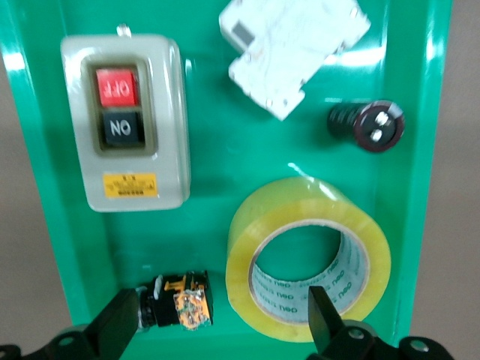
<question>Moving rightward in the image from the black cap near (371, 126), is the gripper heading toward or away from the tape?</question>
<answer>away from</answer>
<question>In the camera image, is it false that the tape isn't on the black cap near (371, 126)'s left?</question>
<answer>yes</answer>
